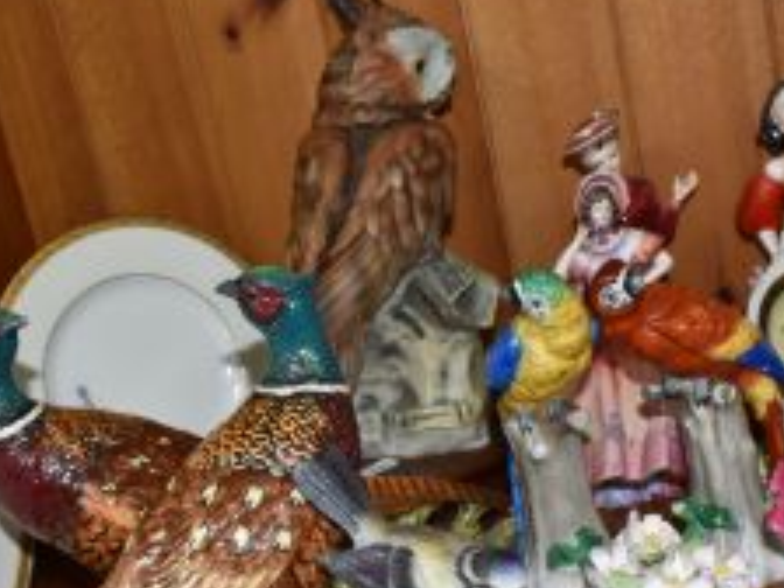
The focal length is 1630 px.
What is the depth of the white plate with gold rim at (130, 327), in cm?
128.0
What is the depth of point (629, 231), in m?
1.254
